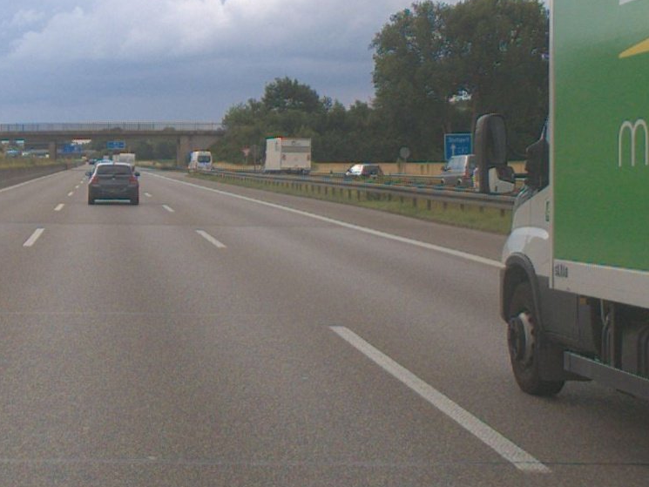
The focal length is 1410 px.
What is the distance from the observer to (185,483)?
668cm

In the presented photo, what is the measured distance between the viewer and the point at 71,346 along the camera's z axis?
447 inches

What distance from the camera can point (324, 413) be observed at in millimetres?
8707

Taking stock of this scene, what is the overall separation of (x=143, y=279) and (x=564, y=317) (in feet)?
30.9

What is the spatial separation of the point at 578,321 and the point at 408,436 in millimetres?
1573

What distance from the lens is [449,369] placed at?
34.8 feet

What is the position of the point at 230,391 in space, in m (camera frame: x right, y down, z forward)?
(-0.63, 0.94, 9.49)

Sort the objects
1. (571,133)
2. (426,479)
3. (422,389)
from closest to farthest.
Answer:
1. (426,479)
2. (571,133)
3. (422,389)

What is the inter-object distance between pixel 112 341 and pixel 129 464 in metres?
4.65

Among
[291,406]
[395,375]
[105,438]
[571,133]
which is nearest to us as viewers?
[105,438]

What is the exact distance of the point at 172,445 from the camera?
756cm

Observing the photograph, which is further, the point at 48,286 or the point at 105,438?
the point at 48,286

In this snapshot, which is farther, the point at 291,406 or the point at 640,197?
the point at 291,406

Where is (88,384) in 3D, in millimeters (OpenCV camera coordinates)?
(-1601, 920, 9506)

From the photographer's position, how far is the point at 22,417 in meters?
8.21

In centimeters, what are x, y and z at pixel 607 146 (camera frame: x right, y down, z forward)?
(163, -54, 846)

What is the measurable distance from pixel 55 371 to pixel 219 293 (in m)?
6.18

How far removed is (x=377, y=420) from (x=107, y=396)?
1767 mm

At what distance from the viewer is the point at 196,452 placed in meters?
7.48

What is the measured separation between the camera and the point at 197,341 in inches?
470

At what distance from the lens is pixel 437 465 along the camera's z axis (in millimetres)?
7221

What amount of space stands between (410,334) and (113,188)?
34589 mm

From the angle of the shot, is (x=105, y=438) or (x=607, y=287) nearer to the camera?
(x=105, y=438)
